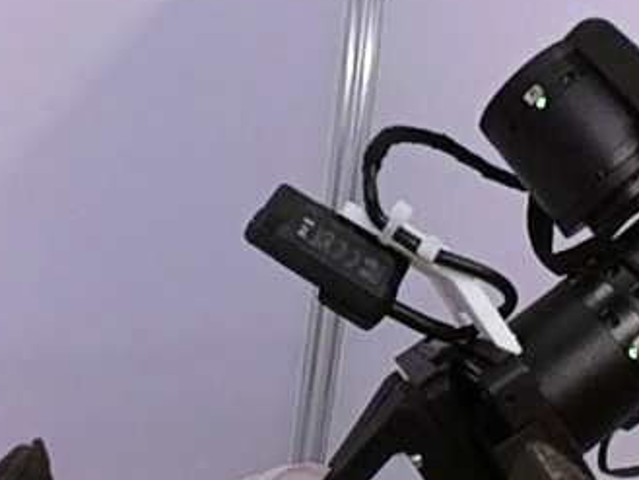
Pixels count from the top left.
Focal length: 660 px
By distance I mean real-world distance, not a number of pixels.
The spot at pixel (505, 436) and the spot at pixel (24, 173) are 48.4 centimeters apart.
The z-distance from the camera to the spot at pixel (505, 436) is 18.6 centimeters.
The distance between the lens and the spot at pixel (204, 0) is 63.4 centimeters.
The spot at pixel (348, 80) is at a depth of 77.1 centimeters.
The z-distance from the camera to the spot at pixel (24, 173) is 53.8 centimeters.
